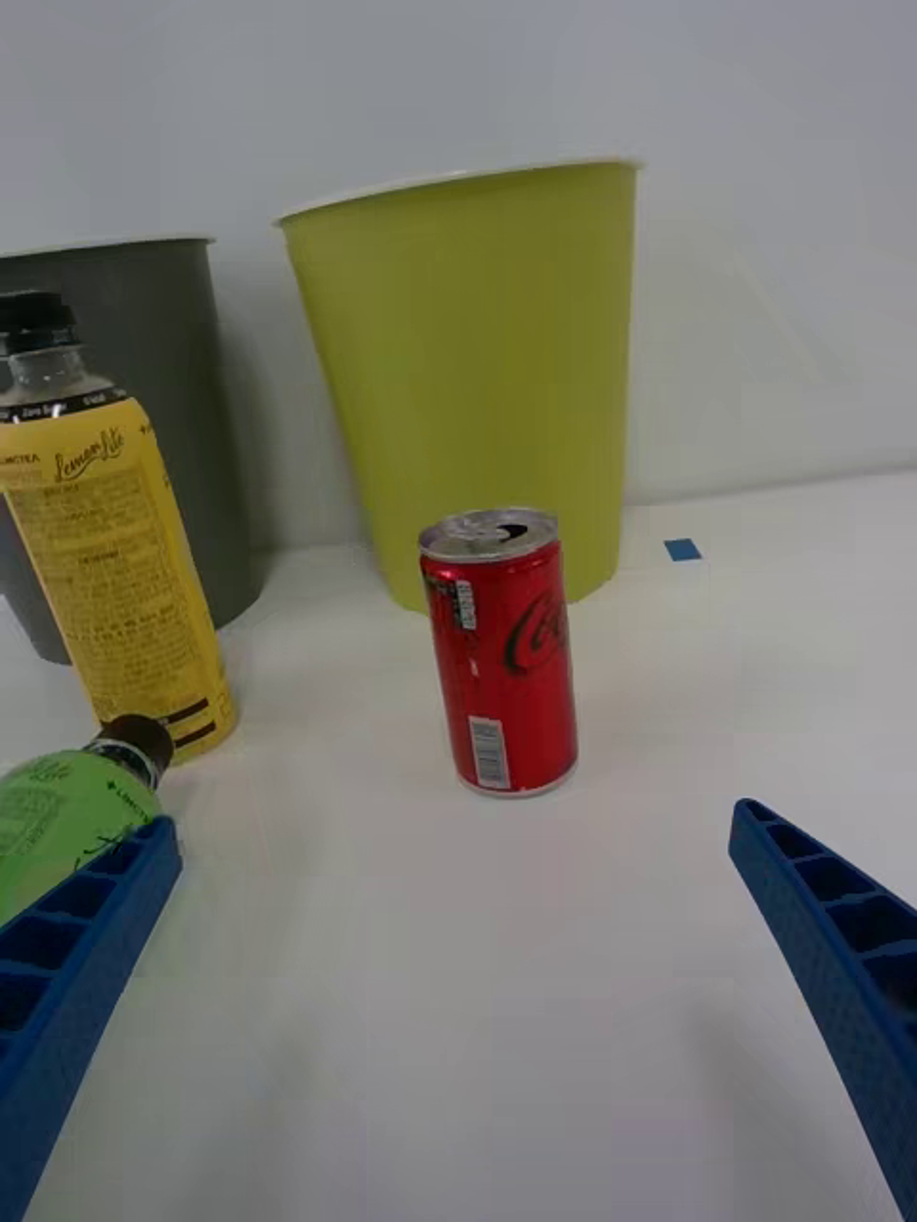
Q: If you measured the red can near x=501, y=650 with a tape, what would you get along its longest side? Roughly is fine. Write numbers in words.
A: Eleven centimetres
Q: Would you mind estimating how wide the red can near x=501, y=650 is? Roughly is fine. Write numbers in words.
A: Five centimetres
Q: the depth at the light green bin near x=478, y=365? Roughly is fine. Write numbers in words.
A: Thirty-seven centimetres
